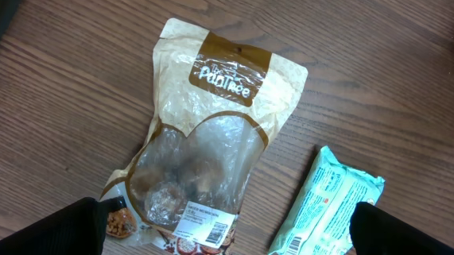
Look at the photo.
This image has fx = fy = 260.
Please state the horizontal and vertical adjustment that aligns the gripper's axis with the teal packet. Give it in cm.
Right by 8.9 cm; down by 15.4 cm

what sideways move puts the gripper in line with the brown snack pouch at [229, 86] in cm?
Right by 0.4 cm

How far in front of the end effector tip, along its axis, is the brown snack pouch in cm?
17.2 cm

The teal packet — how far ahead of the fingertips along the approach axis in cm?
11.1 cm

